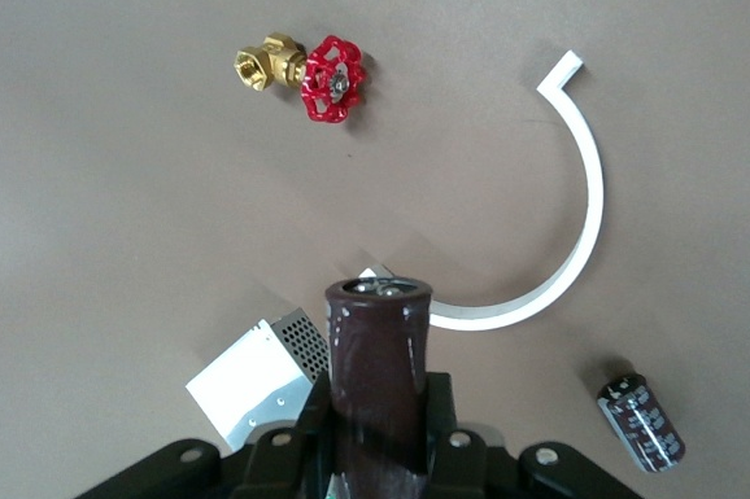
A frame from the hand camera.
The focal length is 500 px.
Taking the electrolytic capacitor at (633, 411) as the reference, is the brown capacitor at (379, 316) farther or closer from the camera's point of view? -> Closer.
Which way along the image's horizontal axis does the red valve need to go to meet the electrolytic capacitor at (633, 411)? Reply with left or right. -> Right.
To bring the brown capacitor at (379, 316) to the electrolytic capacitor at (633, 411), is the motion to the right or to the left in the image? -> Right.
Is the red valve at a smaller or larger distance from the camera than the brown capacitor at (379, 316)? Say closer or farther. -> Farther.
